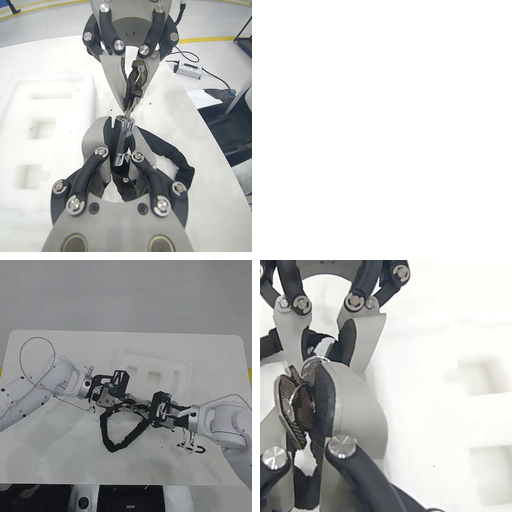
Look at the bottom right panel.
What's the extra depth of the spot at pixel (x=380, y=389) beyond the key at (x=299, y=407)? Report lengths in cm. A rough figure will do. Reply in plain English.
Answer: That's about 15 cm.
Of the spot at pixel (x=344, y=500) and the spot at pixel (x=474, y=461), which is a longer way from the camera? Reply in plain English.
Answer: The spot at pixel (x=474, y=461) is more distant.
5 cm: is the spot at pixel (x=378, y=500) farther than that from the camera?
Answer: Yes.
camera distance: the spot at pixel (x=497, y=282) less than the spot at pixel (x=370, y=283)?
Answer: No.
Quick one: depth of the spot at pixel (x=489, y=474)? Report lengths in cm. A rough figure will do. Reply in plain English.
Answer: I'd say 26 cm.
Tell me the distance between the spot at pixel (x=344, y=500) and the spot at pixel (x=378, y=500). Report lengths in cm. A rough figure will do. Reply in plain English.
Answer: About 2 cm.
Give an estimate of the distance between the spot at pixel (x=474, y=461) and the key at (x=299, y=407). Report lengths in cm. A rough figure will do. Reply in plain English.
Answer: Best guess: 19 cm.
what's the real distance the spot at pixel (x=497, y=282) to the spot at pixel (x=380, y=389)
Report lengths in cm. A rough figure will do. Reply in plain English.
Answer: Roughly 23 cm.
